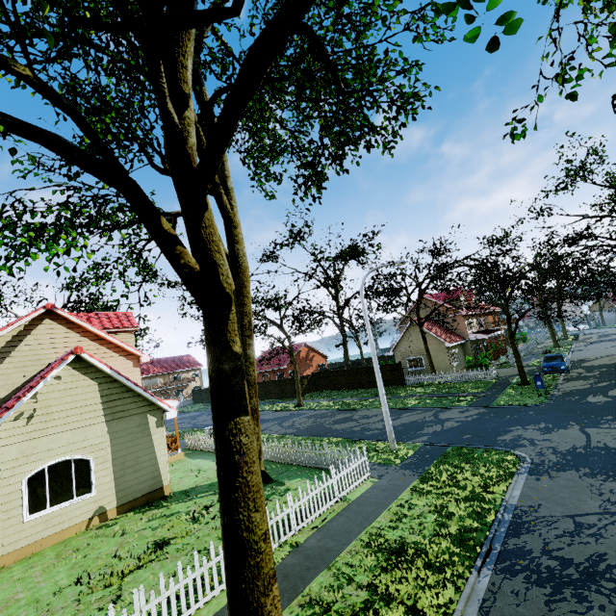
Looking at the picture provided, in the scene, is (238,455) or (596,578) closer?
(238,455)

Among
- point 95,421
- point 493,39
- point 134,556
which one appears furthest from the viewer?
point 95,421

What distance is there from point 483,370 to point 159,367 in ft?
190

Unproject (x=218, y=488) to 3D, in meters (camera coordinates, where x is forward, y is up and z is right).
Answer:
(4.75, -2.79, -1.37)

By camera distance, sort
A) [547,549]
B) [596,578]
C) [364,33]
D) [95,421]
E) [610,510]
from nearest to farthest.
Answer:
1. [596,578]
2. [547,549]
3. [610,510]
4. [364,33]
5. [95,421]

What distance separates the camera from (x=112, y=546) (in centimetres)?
962

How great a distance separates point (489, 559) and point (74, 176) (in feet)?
48.3

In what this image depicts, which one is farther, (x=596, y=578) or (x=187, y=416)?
(x=187, y=416)

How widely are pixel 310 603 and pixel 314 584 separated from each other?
47 cm

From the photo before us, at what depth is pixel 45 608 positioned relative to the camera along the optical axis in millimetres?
7289

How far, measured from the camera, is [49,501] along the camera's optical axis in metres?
10.6

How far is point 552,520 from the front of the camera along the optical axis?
754cm

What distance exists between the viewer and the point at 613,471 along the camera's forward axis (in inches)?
362

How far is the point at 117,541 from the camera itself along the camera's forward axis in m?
9.86

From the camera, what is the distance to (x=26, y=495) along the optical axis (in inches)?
403

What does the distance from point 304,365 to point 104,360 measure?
35.8 meters

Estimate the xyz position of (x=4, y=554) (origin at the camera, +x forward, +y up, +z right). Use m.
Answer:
(9.63, -7.72, -9.50)

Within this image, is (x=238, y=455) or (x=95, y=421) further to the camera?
(x=95, y=421)

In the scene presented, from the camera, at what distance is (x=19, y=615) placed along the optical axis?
7207 mm

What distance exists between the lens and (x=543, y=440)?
12328 millimetres

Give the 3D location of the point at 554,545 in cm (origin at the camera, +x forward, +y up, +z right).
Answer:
(672, -518, 539)

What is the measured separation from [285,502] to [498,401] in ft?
50.0

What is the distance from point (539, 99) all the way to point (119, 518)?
1767 cm
